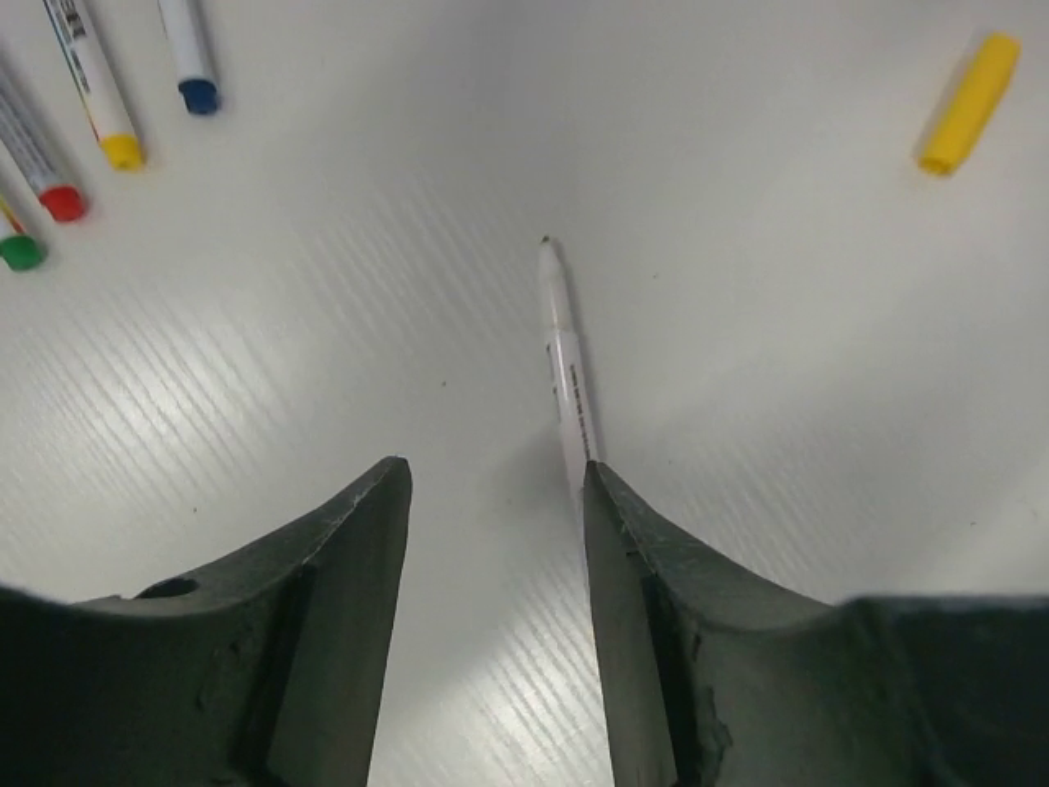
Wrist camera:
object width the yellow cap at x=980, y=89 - 13mm
